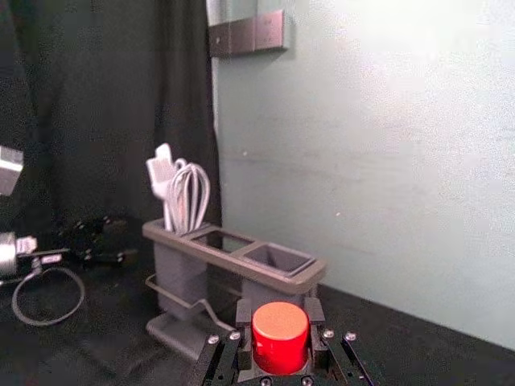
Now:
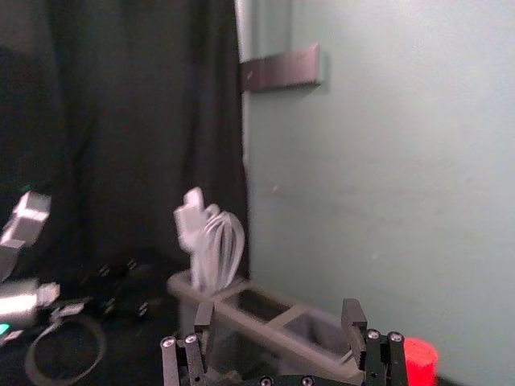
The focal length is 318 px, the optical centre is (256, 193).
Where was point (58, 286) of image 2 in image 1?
[35, 239]
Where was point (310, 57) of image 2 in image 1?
[276, 22]
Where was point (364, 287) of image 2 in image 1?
[328, 243]
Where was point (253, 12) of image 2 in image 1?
out of view
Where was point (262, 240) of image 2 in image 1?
[234, 204]
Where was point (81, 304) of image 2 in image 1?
[59, 255]
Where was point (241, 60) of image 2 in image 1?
[210, 24]
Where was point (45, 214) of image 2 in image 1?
[21, 166]
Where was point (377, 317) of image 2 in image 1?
[339, 269]
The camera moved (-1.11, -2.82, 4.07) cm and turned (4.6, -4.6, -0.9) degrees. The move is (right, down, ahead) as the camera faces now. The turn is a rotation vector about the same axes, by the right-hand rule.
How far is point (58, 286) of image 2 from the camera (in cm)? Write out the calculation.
In image 1: (35, 239)
Lens distortion: small
Without the rotation = (35, 239) rotated by (-4.6, 4.6, 0.9) degrees = (67, 259)
Disparity in y = 259 - 286 = -27 px
Pixels from centre = 259 - 193 = 66 px
Depth = (focal length * move down - pixels from centre * move ahead) / disparity = (318 * (-2.82) - 66 * 4.07) / (-27) = (-896.76 - 268.62) / (-27) = -1165.38 / (-27) = 43.2 cm
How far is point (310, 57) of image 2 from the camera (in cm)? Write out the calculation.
In image 1: (276, 22)
Lens distortion: small
Without the rotation = (276, 22) rotated by (-4.6, 4.6, 0.9) degrees = (303, 53)
Disparity in x = 303 - 310 = -7 px, too small to triangulate
Depth: about 76.9 cm
